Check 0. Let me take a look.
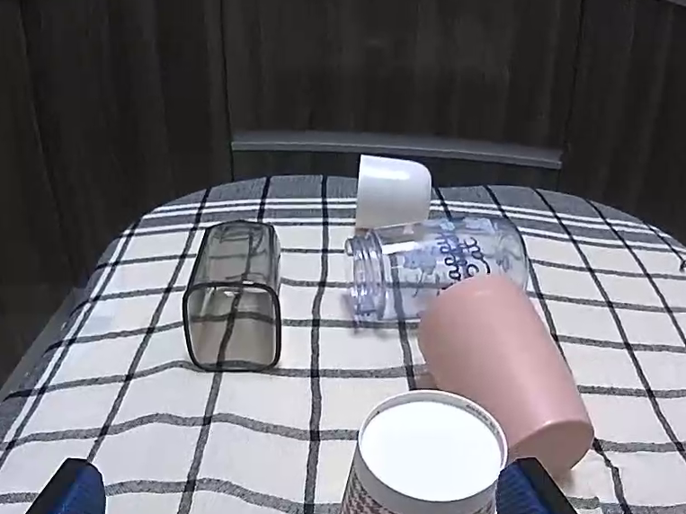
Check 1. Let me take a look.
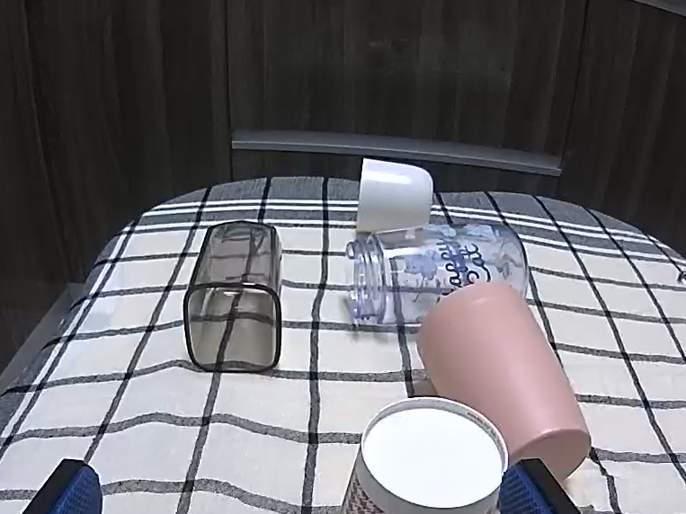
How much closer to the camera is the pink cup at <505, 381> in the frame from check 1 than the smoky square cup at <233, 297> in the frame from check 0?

9.2 centimeters.

